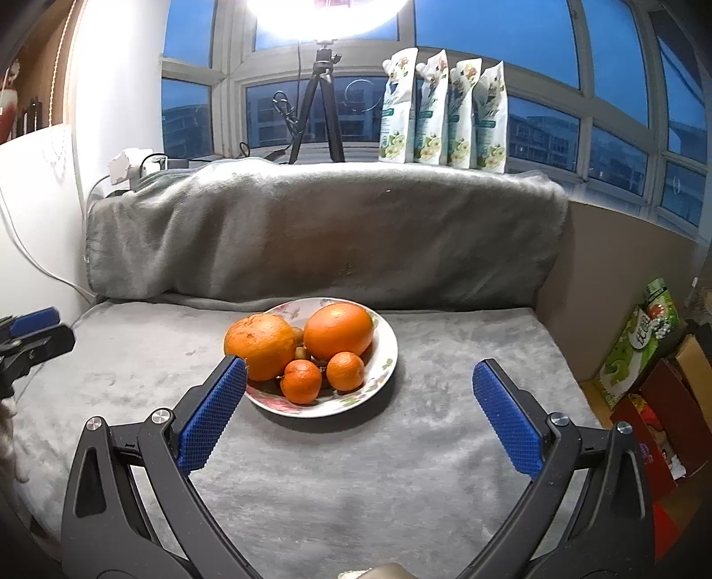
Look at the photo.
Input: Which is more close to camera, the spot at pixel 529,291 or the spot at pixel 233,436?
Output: The spot at pixel 233,436, by the look of it.
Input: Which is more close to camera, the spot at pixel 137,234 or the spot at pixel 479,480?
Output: The spot at pixel 479,480, by the look of it.
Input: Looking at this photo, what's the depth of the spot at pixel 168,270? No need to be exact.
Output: Roughly 0.35 metres from the viewpoint.
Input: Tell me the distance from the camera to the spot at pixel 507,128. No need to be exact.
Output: Somewhere near 0.38 metres.
